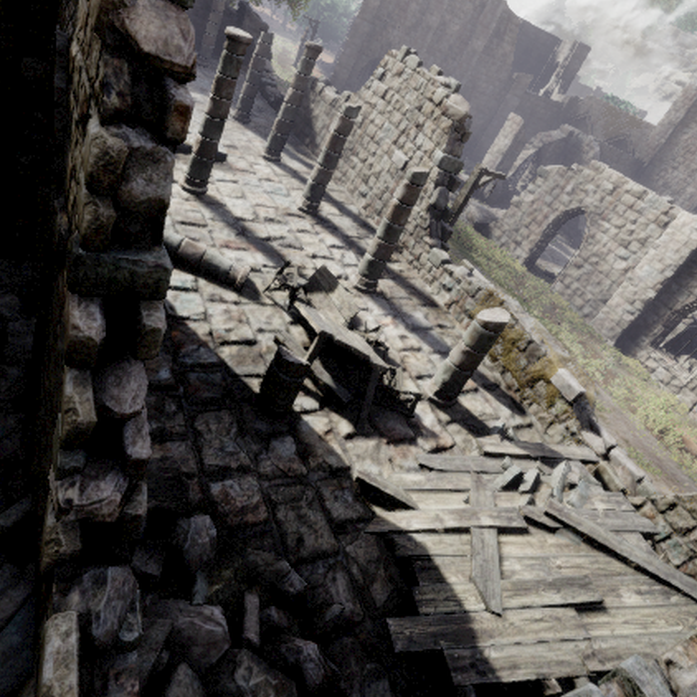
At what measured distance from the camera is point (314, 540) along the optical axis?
7273 millimetres

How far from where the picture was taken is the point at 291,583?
20.6 feet

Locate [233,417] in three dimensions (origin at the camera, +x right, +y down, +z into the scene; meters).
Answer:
(-1.75, 0.99, 8.19)

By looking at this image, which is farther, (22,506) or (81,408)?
(22,506)

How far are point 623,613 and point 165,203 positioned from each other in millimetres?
7642

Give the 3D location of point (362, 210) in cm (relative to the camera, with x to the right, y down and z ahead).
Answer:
(45, -462, 1706)

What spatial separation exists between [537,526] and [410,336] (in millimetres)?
5056

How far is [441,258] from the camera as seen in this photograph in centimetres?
1429

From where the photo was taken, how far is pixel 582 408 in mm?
11377

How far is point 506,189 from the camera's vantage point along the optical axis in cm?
3487

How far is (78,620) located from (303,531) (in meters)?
3.74

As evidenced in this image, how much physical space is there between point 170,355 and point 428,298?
25.4ft

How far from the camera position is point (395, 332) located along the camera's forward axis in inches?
482

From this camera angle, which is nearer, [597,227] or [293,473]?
[293,473]

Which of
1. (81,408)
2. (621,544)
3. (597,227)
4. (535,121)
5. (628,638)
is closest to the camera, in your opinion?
(81,408)

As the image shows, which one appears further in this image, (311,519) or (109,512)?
(311,519)

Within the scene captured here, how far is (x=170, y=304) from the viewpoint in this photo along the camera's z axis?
9425mm

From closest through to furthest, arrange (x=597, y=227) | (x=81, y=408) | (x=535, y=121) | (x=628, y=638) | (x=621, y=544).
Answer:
(x=81, y=408) → (x=628, y=638) → (x=621, y=544) → (x=597, y=227) → (x=535, y=121)

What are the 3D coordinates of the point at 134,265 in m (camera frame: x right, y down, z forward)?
(-1.71, -0.68, 4.12)

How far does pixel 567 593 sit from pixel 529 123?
150 feet

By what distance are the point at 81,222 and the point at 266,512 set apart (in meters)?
4.69

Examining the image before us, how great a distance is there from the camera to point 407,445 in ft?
31.4

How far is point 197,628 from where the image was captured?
515 cm
